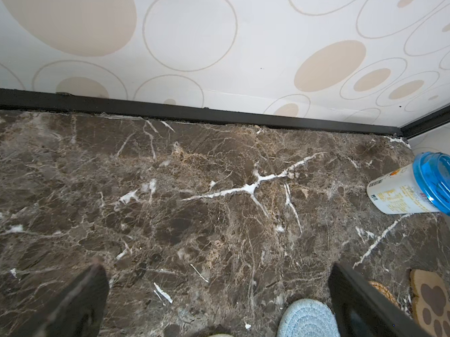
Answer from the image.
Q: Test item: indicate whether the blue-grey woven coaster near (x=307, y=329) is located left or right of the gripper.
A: right
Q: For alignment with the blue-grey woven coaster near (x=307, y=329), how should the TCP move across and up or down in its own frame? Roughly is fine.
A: right: 11 centimeters, then down: 22 centimeters
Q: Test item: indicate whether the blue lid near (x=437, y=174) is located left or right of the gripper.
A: right
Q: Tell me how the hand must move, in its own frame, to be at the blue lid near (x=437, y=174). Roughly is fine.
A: right: 32 centimeters, then down: 9 centimeters, then forward: 22 centimeters
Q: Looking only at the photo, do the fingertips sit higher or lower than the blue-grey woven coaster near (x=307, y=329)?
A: higher
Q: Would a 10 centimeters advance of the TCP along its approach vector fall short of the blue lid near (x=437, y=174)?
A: yes
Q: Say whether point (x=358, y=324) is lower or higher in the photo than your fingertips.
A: lower
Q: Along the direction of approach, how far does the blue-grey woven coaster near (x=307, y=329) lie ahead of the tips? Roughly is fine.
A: 9 centimeters
